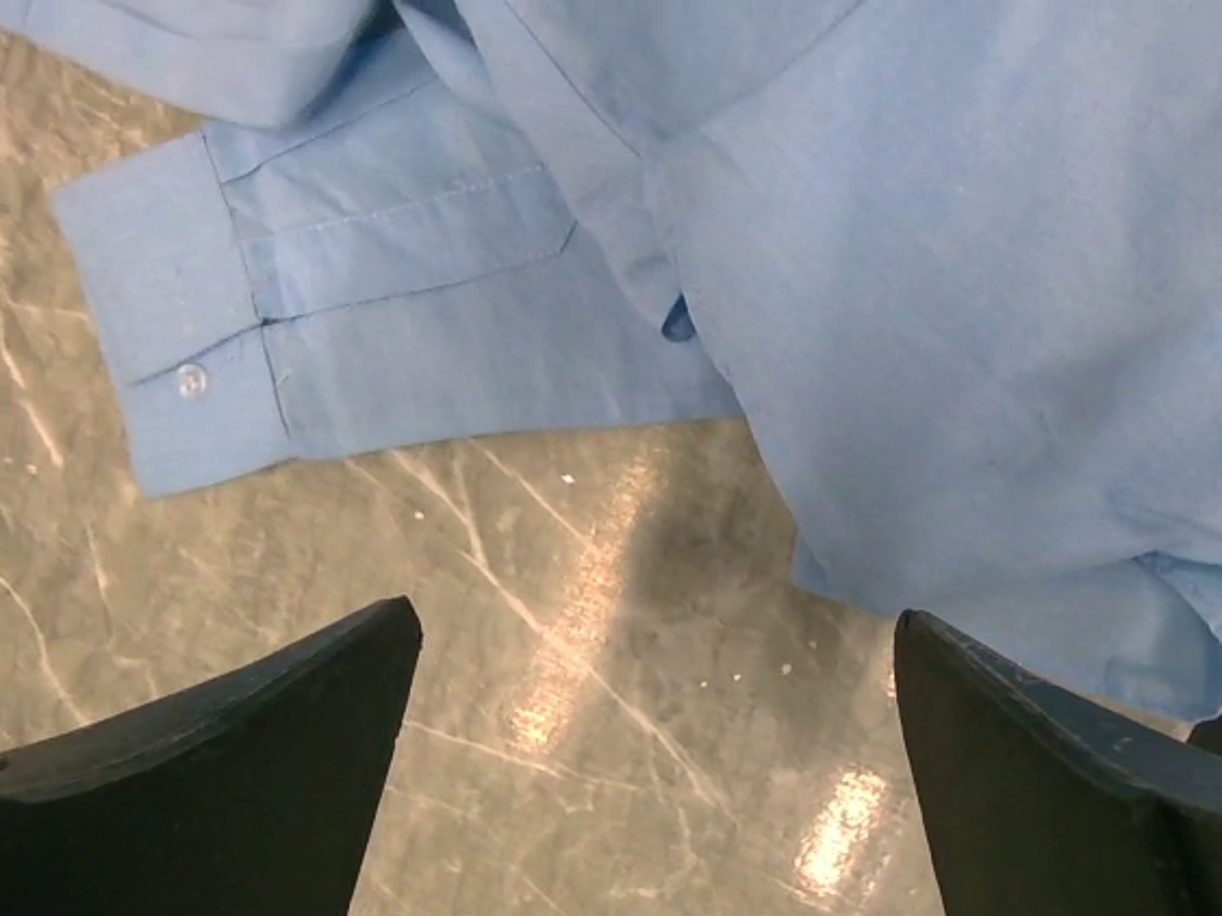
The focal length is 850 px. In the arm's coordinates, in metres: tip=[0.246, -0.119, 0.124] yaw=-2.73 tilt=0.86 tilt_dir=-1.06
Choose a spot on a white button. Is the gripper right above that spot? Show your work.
White button: at (194, 380)
Going straight down, the gripper lands at: (708, 575)
Error right in the image ≈ -0.165 m
Error up in the image ≈ 0.059 m
Image right, in the arm's axes = (cos(yaw), sin(yaw)) = (cos(-2.73), sin(-2.73)) = (-0.916, -0.400)
Image up, in the arm's axes = (-sin(yaw), cos(yaw)) = (0.400, -0.916)
Move = error right * image right + error up * image up = -0.165 * (-0.916, -0.400) + 0.059 * (0.400, -0.916) = (0.175, 0.012) m
New position = tip + move = (0.246, -0.119) + (0.175, 0.012) = (0.421, -0.107) m
Length of the move = sqrt(0.175^2 + 0.012^2) = 0.175 m
Lined up (within 0.02 m)? 0.175 >= 0.02, so no
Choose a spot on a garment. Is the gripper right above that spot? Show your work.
Garment: at (1090, 417)
Going straight down, the gripper lands at: (708, 575)
Error right in the image ≈ 0.098 m
Error up in the image ≈ 0.044 m
Image right, in the arm's axes = (cos(yaw), sin(yaw)) = (cos(-2.73), sin(-2.73)) = (-0.916, -0.400)
Image up, in the arm's axes = (-sin(yaw), cos(yaw)) = (0.400, -0.916)
Move = error right * image right + error up * image up = 0.098 * (-0.916, -0.400) + 0.044 * (0.400, -0.916) = (-0.072, -0.080) m
New position = tip + move = (0.246, -0.119) + (-0.072, -0.080) = (0.174, -0.199) m
Length of the move = sqrt((-0.072)^2 + (-0.080)^2) = 0.108 m
Lined up (within 0.02 m)? 0.108 >= 0.02, so no
